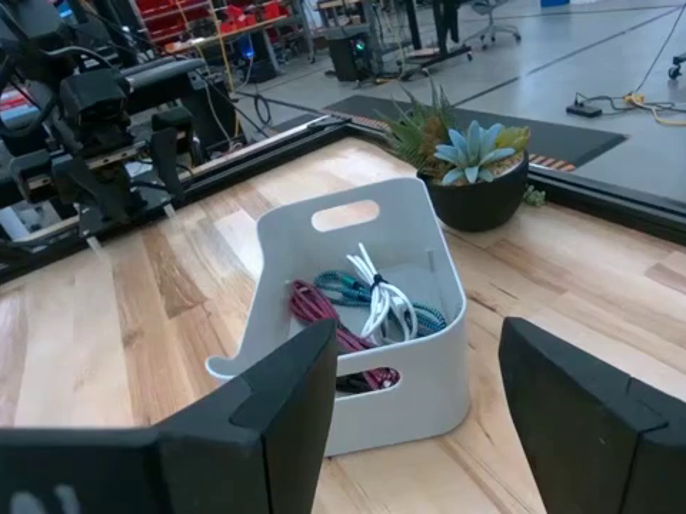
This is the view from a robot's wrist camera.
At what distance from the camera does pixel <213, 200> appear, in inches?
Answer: around 27.7 inches
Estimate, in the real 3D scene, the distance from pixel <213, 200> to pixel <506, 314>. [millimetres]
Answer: around 503 millimetres
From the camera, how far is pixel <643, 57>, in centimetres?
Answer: around 328.2 centimetres
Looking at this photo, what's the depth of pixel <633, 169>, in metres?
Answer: around 2.056 metres
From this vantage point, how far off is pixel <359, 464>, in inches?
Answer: around 10.4 inches
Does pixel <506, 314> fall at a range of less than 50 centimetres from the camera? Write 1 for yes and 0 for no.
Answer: 1
